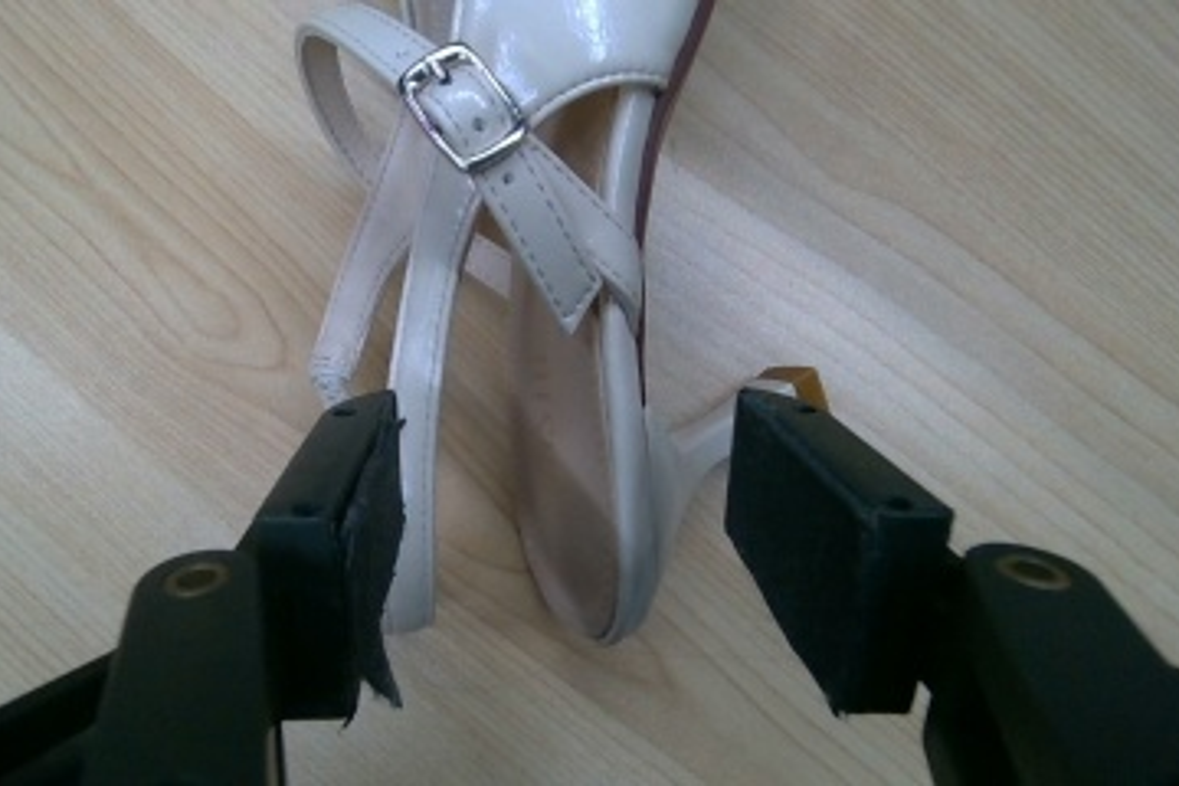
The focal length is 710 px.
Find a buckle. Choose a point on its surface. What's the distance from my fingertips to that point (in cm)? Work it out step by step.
Where the fingertips would meet: pixel (562, 447), depth ≈ 11.2 cm
Buckle: pixel (453, 57), depth ≈ 9.9 cm
Ahead = object depth - fingertip depth = 9.9 - 11.2 = -1.3 cm
Right of the fingertips ≈ -1.6 cm
Down from the fingertips ≈ -5.5 cm
Straight-line distance = √(ahead² + right² + down²) = √((-1.3)² + (-1.6)² + (-5.5)²) = 5.9 cm
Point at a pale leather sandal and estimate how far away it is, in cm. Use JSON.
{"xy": [548, 63], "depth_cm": 10.9}
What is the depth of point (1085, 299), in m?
0.176
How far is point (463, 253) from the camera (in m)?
0.116
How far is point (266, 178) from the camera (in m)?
0.173
